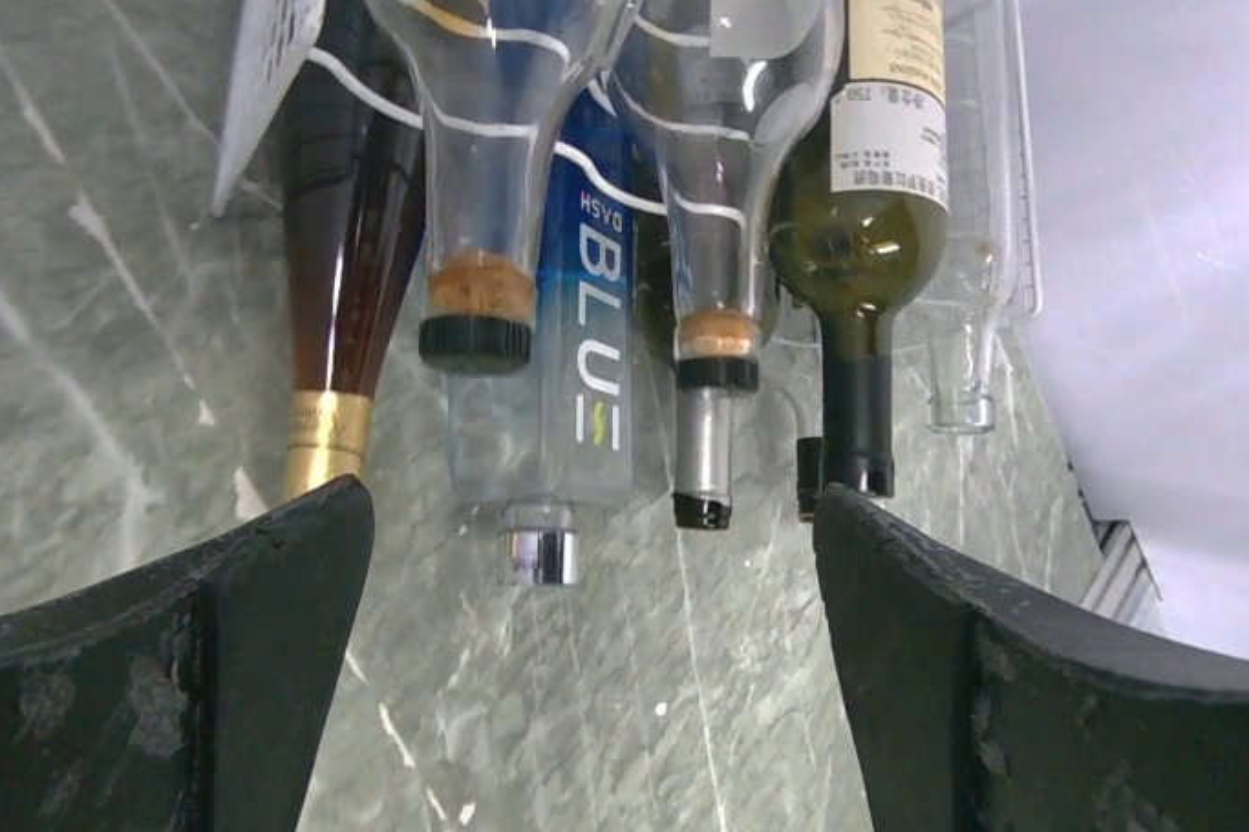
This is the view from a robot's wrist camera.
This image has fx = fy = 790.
Input: Before I go further, how long is the black cap at pixel (470, 342)? No need to be exact.
Output: 3 centimeters
Input: How long would a straight line from the dark green bottle at pixel (858, 247) to the black cap at pixel (470, 342) be?
Options: 18 centimeters | 38 centimeters
Output: 18 centimeters
Input: Depth check: which is nearer the camera, the dark green bottle at pixel (858, 247) or the black cap at pixel (470, 342)?
Options: the dark green bottle | the black cap
Output: the black cap
